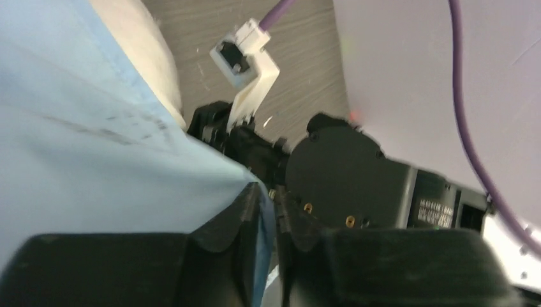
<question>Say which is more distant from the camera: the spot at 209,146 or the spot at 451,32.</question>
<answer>the spot at 451,32</answer>
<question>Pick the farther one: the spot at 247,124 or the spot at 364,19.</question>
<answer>the spot at 364,19</answer>
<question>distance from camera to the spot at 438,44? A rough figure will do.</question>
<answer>21 inches</answer>
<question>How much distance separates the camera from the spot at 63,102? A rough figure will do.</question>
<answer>5 inches</answer>
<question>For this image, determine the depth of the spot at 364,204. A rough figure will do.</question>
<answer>5 inches</answer>
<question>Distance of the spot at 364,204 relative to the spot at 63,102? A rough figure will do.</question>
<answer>6 inches</answer>
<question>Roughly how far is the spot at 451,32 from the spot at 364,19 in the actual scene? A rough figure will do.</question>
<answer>7 inches</answer>
